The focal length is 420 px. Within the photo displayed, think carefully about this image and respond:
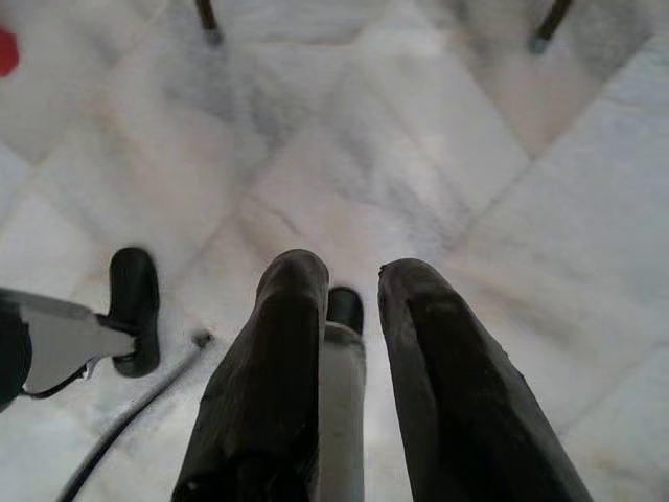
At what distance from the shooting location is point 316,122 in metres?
0.62

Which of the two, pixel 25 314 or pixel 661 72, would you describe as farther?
pixel 661 72

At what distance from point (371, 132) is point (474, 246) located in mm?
226

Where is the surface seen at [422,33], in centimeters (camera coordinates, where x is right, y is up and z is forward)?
(12.7, 31.1, 60.7)

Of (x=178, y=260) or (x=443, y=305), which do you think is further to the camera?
(x=178, y=260)

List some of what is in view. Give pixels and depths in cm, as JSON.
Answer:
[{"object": "pale marble floor", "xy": [344, 137], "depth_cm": 61.9}]

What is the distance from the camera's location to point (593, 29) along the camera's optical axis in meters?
0.60

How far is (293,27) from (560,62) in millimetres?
390

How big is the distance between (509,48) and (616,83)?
0.16m

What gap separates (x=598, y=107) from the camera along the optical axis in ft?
1.99

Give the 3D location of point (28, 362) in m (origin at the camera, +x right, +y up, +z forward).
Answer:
(-0.252, -0.093, 0.346)

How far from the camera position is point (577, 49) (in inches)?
23.72

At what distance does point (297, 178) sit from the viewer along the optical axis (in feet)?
2.05

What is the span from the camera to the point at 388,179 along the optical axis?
0.62 meters

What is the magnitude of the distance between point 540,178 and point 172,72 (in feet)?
1.85

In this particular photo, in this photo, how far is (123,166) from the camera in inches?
24.99

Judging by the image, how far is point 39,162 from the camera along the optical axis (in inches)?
25.21

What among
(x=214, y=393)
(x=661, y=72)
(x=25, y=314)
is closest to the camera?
(x=214, y=393)
